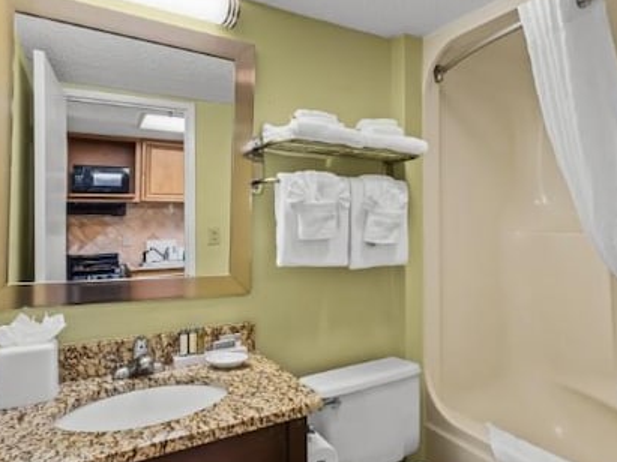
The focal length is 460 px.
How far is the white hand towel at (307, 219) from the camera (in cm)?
174.1
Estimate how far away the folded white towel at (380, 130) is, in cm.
184.4
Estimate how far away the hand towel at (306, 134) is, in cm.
166.2
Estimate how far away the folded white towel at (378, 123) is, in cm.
186.1
